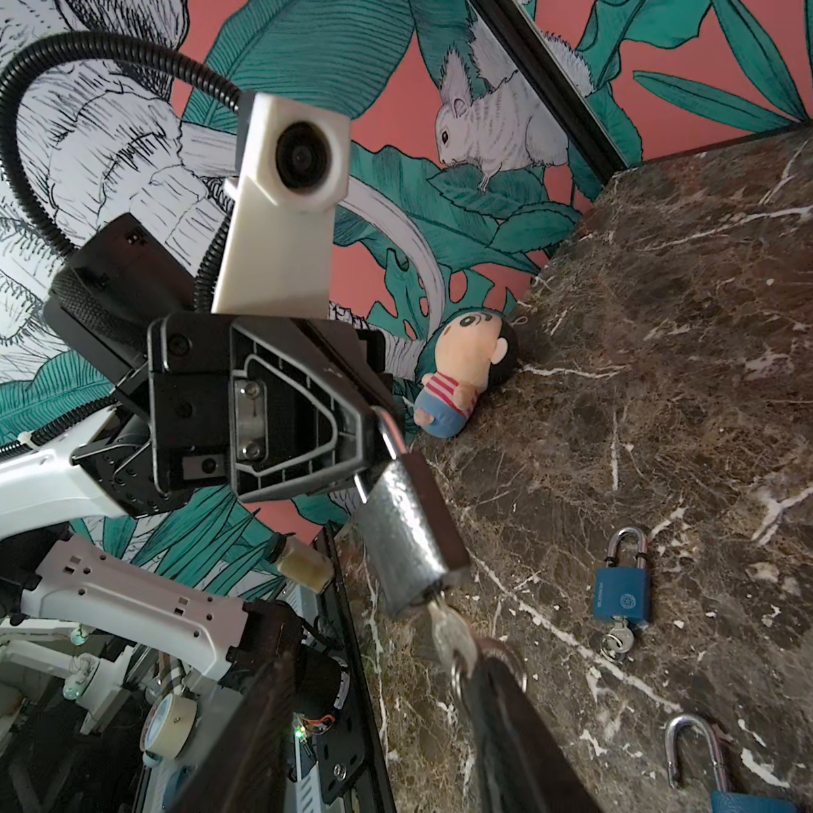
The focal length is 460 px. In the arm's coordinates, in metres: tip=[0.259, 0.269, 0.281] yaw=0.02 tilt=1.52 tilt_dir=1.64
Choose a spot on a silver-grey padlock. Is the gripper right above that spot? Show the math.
Silver-grey padlock: at (410, 536)
Going straight down, the gripper lands: below the image
Gap right in the image ≈ 0.017 m
Gap up in the image ≈ 0.024 m
Image right, in the arm's axes = (cos(yaw), sin(yaw)) = (cos(0.02), sin(0.02)) = (1.000, 0.020)
Image up, in the arm's axes = (-sin(yaw), cos(yaw)) = (-0.020, 1.000)
Move = gap right × image right + gap up × image up = 0.017 × (1.000, 0.020) + 0.024 × (-0.020, 1.000) = (0.017, 0.024) m
Target = tip + move = (0.259, 0.269) + (0.017, 0.024) = (0.276, 0.293) m
Length of the move = √(0.017² + 0.024²) = 0.029 m
Lined up (within 0.02 m)? 0.029 ≥ 0.02, so no
